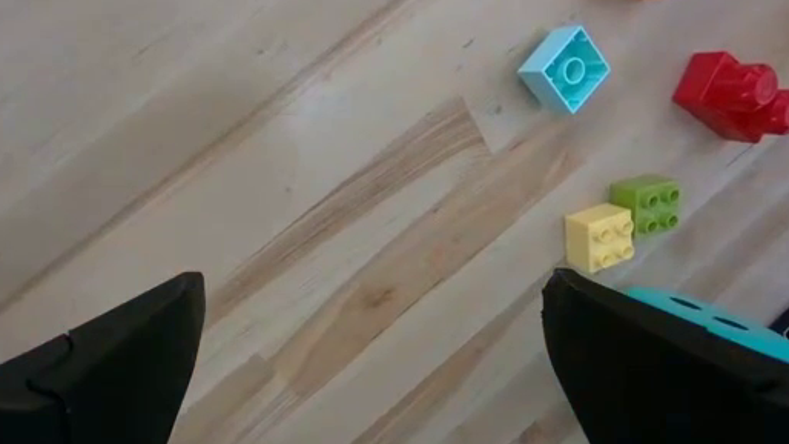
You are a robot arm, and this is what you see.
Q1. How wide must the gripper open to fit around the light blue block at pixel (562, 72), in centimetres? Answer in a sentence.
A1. The real width of the light blue block at pixel (562, 72) is roughly 3.7 cm.

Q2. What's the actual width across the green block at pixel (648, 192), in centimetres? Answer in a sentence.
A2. The true width of the green block at pixel (648, 192) is 3.5 cm.

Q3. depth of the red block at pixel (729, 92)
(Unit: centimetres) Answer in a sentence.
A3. The red block at pixel (729, 92) is at a depth of 28.2 cm.

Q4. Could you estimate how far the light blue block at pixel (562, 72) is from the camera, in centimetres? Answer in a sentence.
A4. In camera coordinates, the light blue block at pixel (562, 72) has a depth of 25.2 cm.

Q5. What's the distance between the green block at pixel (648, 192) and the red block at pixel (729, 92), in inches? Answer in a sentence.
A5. The 3D distance between the green block at pixel (648, 192) and the red block at pixel (729, 92) comes to 2.8 in.

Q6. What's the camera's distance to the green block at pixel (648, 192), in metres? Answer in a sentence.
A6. From where the picture was taken, the green block at pixel (648, 192) is about 0.290 m away.

